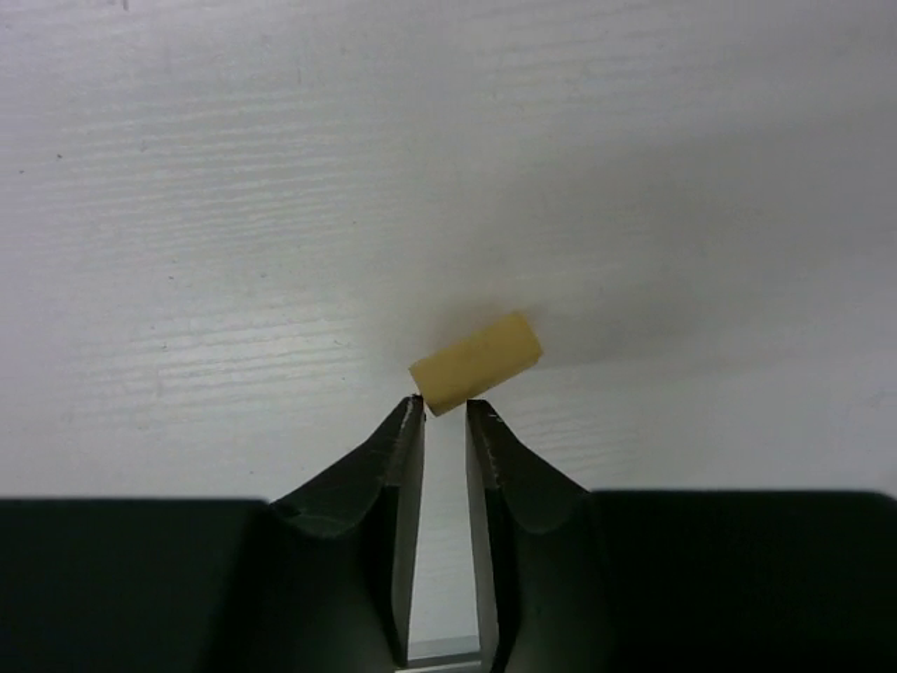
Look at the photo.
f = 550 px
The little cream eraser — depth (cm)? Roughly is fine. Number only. 14
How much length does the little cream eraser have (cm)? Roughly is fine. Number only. 3
